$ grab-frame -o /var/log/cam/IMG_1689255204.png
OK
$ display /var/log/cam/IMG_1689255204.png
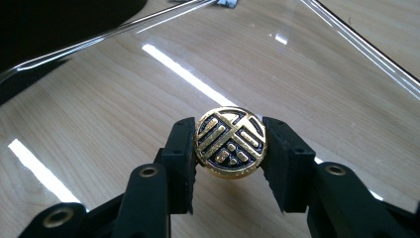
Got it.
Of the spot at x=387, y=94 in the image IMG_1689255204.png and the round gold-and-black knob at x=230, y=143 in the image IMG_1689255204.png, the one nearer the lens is the round gold-and-black knob at x=230, y=143 in the image IMG_1689255204.png.
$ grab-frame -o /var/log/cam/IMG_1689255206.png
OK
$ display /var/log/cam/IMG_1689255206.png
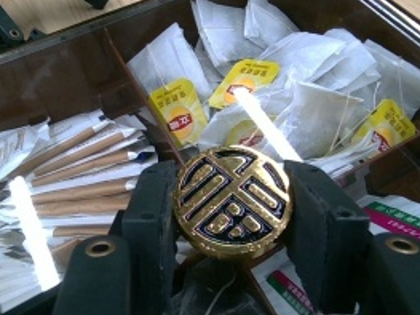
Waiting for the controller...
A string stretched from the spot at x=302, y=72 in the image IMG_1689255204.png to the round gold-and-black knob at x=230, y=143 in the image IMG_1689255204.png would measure 11.3 centimetres.
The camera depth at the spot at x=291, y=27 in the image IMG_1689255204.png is 19.4 centimetres.
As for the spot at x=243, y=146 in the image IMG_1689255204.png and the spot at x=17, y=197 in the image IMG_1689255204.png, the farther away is the spot at x=17, y=197 in the image IMG_1689255204.png.
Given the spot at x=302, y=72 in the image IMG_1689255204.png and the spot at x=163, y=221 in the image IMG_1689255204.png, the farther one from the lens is the spot at x=302, y=72 in the image IMG_1689255204.png.
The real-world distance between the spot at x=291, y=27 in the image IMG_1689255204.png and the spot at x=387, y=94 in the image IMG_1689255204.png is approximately 9.4 centimetres.
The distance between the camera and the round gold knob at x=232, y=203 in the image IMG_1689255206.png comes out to 9.0 centimetres.
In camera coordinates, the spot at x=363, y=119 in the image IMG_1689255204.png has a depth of 14.7 centimetres.
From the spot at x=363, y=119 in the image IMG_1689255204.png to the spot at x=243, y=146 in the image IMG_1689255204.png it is 11.0 centimetres.
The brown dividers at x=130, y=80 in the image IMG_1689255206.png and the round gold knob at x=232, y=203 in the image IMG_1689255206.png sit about 11.1 centimetres from each other.
